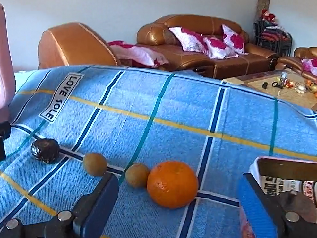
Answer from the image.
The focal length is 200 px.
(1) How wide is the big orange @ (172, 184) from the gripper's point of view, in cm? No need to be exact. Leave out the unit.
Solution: 5
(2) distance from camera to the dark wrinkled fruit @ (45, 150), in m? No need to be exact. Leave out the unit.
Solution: 0.19
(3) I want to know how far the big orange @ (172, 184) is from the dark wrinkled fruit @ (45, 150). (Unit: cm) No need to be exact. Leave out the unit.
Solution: 15
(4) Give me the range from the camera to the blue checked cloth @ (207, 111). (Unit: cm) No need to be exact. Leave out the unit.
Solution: 25
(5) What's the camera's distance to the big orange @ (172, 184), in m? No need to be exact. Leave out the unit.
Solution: 0.16
